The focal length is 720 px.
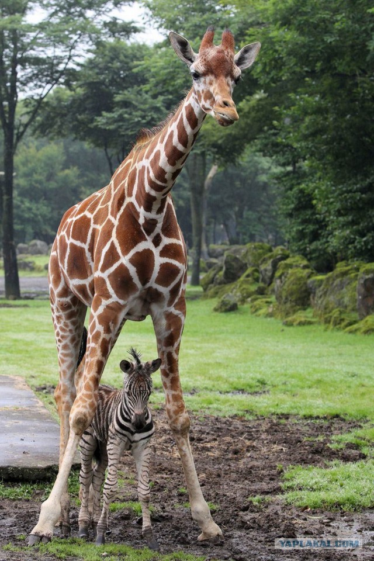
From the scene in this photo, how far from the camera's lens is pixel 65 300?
6203 millimetres

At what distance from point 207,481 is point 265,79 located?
15.9 metres

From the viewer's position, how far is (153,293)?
17.2ft

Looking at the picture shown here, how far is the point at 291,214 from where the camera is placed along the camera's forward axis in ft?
89.2

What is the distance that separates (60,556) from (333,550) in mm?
1826

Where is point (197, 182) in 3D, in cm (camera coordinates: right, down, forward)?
(55, -497, 3641)

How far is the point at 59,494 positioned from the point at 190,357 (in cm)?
931

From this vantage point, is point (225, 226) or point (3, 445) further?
point (225, 226)

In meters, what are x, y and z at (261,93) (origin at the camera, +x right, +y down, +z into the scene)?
(2.83, -7.12, 27.44)

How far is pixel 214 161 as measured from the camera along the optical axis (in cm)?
3397

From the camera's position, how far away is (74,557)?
4.73 metres

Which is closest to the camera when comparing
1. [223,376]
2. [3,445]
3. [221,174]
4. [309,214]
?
[3,445]

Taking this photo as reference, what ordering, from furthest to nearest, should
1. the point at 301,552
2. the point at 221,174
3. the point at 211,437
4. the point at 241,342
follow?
the point at 221,174 > the point at 241,342 > the point at 211,437 > the point at 301,552

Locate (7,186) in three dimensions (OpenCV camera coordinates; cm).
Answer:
(-729, -384, 2934)

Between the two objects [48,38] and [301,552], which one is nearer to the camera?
[301,552]

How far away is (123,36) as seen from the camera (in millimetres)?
32156

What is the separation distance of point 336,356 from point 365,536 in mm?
8931

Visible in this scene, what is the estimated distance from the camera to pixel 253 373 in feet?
40.3

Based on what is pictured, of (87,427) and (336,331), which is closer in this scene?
(87,427)

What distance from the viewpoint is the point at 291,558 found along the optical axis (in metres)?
4.74

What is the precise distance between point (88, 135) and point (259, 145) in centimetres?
894

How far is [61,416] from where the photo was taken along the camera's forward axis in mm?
5996

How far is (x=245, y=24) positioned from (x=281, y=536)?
21769 millimetres
